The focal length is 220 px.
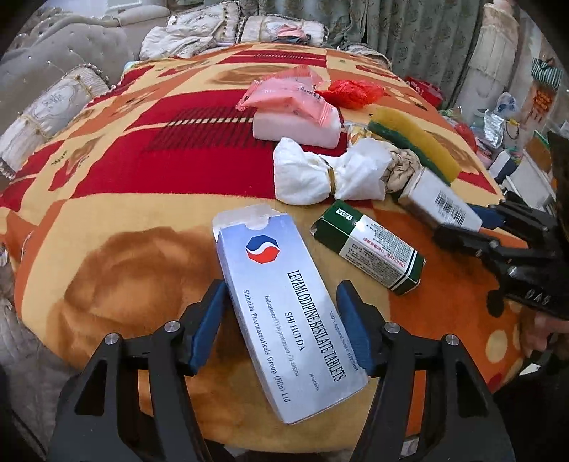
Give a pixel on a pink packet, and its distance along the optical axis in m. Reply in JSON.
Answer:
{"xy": [288, 96], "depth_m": 0.174}

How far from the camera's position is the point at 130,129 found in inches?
9.36

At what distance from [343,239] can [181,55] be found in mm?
1585

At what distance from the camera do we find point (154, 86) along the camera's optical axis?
0.44 meters

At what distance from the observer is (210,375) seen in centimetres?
9.4

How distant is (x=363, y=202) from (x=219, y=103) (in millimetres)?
248

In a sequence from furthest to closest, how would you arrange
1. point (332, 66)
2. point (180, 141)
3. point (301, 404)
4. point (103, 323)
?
point (332, 66) → point (180, 141) → point (103, 323) → point (301, 404)

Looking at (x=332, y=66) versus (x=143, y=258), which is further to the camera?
(x=332, y=66)

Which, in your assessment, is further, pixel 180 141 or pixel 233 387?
pixel 180 141

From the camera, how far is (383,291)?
0.422 feet

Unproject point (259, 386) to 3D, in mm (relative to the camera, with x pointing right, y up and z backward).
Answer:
(-12, -80, -93)

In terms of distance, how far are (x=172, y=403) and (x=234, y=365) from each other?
2.49 inches

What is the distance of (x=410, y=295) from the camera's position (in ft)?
0.42

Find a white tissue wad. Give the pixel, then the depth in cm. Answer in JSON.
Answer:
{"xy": [320, 174], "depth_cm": 14.8}

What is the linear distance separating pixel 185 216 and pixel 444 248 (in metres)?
0.21

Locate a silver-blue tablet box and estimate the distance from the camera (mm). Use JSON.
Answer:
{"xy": [284, 305], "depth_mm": 101}

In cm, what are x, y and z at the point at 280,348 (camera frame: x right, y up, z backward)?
(0.0, -5.2, -8.8)

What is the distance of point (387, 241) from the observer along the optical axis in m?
0.13

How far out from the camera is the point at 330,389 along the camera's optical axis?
78mm

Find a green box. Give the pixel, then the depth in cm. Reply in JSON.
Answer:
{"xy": [370, 245], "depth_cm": 12.4}

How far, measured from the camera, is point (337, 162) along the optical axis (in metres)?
0.15
